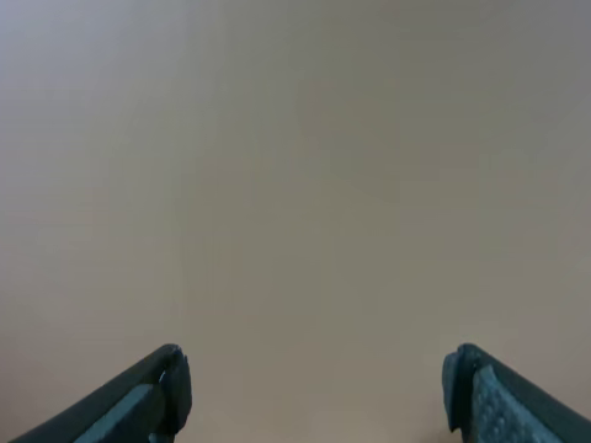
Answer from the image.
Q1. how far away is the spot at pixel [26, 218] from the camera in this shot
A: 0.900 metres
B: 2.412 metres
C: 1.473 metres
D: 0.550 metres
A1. D

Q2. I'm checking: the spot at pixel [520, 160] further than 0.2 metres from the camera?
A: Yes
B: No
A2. A

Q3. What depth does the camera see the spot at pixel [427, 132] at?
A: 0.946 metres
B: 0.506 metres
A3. B

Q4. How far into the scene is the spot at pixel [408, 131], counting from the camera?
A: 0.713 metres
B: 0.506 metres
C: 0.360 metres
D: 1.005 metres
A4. B

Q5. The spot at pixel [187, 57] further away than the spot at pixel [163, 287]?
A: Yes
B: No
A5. B

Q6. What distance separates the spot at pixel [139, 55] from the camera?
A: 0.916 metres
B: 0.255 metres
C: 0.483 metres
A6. C

